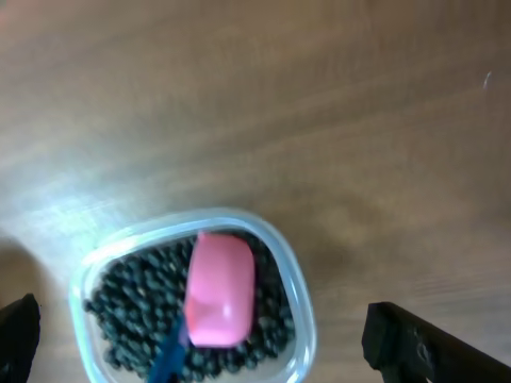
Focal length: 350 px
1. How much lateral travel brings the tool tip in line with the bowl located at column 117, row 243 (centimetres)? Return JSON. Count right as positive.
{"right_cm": -6.3}
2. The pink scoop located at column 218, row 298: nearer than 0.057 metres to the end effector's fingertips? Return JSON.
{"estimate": false}
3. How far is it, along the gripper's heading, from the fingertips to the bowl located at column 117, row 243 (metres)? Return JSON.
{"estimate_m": 0.131}
